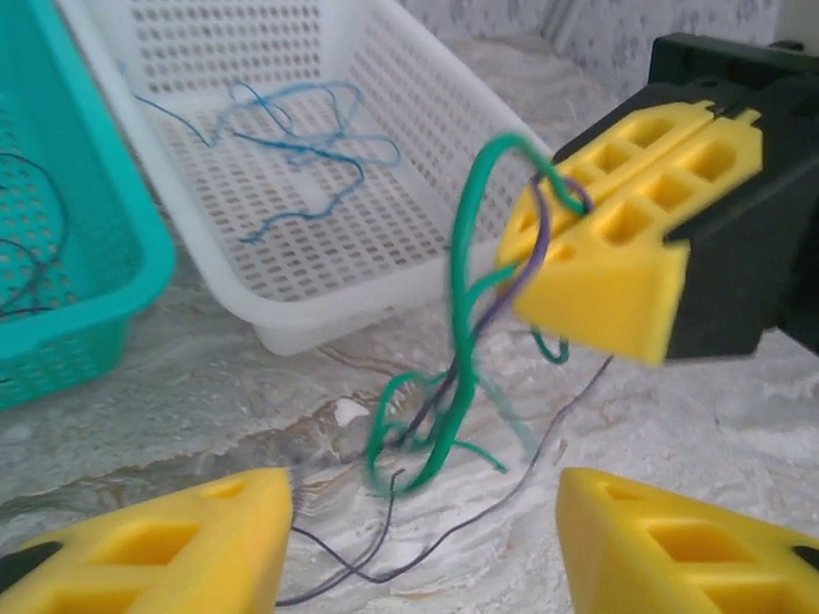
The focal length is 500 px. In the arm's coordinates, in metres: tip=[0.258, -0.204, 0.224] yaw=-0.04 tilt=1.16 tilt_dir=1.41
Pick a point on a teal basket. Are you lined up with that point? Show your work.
Teal basket: pixel (86, 216)
Spot straight below the gripper: below the image
Error right in the image ~ -0.173 m
Error up in the image ~ 0.208 m
Image right, in the arm's axes = (cos(yaw), sin(yaw)) = (cos(-0.04), sin(-0.04)) = (0.999, -0.040)
Image up, in the arm's axes = (-sin(yaw), cos(yaw)) = (0.040, 0.999)
Move = error right * image right + error up * image up = -0.173 * (0.999, -0.040) + 0.208 * (0.040, 0.999) = (-0.165, 0.215) m
Target = tip + move = (0.258, -0.204) + (-0.165, 0.215) = (0.093, 0.011) m
Distance to move = sqrt((-0.165)**2 + 0.215**2) = 0.271 m
Lined up (within 0.02 m)? 0.271 >= 0.02, so no
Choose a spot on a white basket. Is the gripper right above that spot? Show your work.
White basket: pixel (320, 280)
Spot straight below the gripper: below the image
Error right in the image ~ -0.026 m
Error up in the image ~ 0.220 m
Image right, in the arm's axes = (cos(yaw), sin(yaw)) = (cos(-0.04), sin(-0.04)) = (0.999, -0.040)
Image up, in the arm's axes = (-sin(yaw), cos(yaw)) = (0.040, 0.999)
Move = error right * image right + error up * image up = -0.026 * (0.999, -0.040) + 0.220 * (0.040, 0.999) = (-0.017, 0.221) m
Target = tip + move = (0.258, -0.204) + (-0.017, 0.221) = (0.241, 0.017) m
Distance to move = sqrt((-0.017)**2 + 0.221**2) = 0.222 m
Lined up (within 0.02 m)? 0.222 >= 0.02, so no
